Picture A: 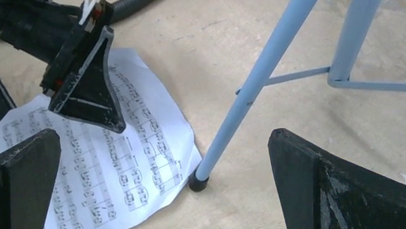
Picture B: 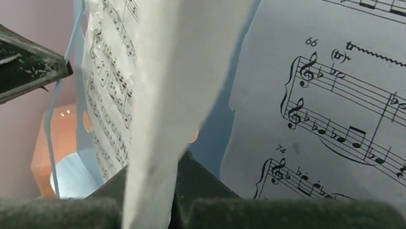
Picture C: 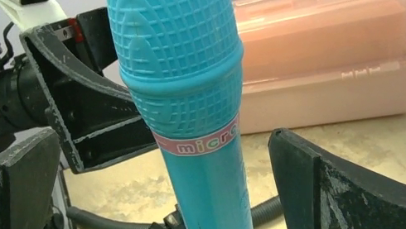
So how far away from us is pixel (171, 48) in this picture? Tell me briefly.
Roughly 4.1 inches from the viewpoint.
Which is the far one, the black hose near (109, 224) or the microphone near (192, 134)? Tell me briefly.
Farther: the black hose
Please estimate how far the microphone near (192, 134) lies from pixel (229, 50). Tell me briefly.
That's roughly 1.3 inches.
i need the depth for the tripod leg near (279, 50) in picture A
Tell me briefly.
The camera is 9.1 inches from the tripod leg near (279, 50) in picture A.
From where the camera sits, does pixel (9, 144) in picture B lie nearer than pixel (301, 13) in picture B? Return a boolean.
false
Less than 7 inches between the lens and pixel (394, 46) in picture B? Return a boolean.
true
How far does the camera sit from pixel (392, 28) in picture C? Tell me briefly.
Its depth is about 21.8 inches.
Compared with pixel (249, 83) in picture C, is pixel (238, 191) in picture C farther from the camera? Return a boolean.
false
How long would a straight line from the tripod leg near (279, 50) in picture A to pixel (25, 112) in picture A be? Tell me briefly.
14.8 inches
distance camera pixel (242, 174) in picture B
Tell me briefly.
It's 5.5 inches away.
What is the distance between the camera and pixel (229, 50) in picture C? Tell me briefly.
Approximately 4.5 inches.
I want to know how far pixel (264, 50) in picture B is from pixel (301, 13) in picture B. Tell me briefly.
That's roughly 0.7 inches.
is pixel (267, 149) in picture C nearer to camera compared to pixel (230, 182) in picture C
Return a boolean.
false
